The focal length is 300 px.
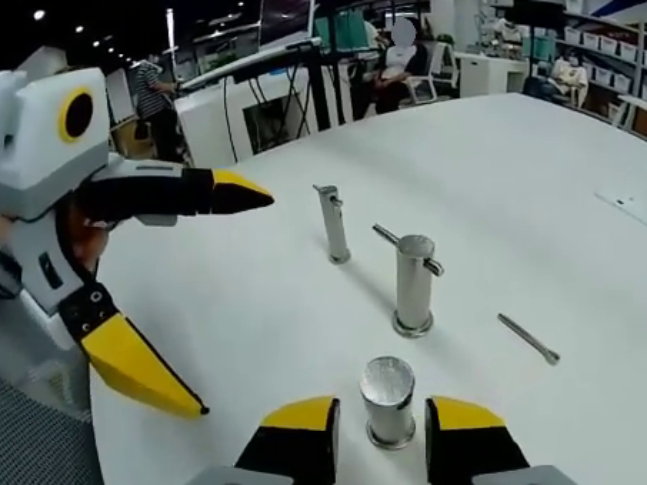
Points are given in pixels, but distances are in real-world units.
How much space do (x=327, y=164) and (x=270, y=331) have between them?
10.77 inches

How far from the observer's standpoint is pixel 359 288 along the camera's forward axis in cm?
21.9

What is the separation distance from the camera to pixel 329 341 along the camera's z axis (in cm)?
18.7

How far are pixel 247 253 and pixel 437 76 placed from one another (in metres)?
3.452

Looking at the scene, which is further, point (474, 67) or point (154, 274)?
point (474, 67)

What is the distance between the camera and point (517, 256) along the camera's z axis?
0.213 metres

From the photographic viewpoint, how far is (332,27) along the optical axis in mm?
1418

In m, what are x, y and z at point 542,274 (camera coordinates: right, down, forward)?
(0.170, 0.023, 0.191)

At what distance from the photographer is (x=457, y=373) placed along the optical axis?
0.150m

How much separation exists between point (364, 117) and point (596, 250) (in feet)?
7.318

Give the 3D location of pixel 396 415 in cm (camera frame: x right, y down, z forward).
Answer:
(2.5, 6.4, 9.5)

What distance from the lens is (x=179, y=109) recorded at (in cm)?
175.1

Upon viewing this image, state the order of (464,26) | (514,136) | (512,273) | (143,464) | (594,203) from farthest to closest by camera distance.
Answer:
(464,26), (514,136), (594,203), (512,273), (143,464)

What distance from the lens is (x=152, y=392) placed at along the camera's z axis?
0.273 ft

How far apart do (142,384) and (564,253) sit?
30.2cm

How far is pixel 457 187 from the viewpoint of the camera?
1.023 ft

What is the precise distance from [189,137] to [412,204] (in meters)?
1.800

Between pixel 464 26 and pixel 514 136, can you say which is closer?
pixel 514 136

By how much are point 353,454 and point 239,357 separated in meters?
0.099

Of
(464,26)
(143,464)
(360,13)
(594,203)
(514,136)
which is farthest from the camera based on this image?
(464,26)

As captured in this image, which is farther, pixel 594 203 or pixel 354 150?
pixel 354 150

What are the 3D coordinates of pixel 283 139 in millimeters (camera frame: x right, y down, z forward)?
(-351, -870, 2437)

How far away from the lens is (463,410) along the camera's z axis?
7.7 cm
